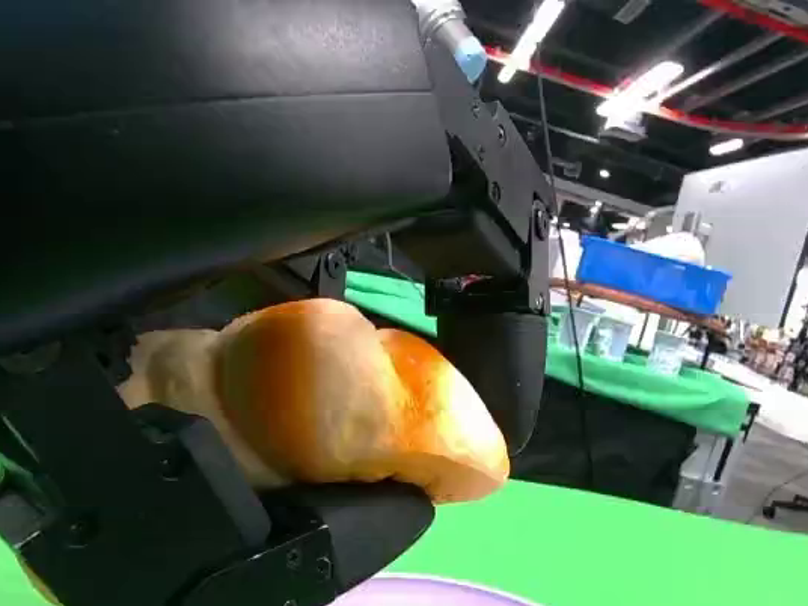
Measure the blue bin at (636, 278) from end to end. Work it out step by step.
Physical span ~ 22.4 cm
Opposite edges: (581, 258), (722, 296)
Span in the image = sqrt((722 - 581)**2 + (296 - 258)**2) = 146 px
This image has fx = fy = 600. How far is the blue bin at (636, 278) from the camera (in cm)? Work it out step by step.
Distance from the camera = focal length * physical span / span in the image = 600 * 22.4 / 146 = 92.1 cm
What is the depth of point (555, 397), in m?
0.823
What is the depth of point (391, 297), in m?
0.807
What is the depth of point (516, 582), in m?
0.345
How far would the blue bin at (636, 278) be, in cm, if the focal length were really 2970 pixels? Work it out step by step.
Distance from the camera = focal length * physical span / span in the image = 2970 * 22.4 / 146 = 455.7 cm
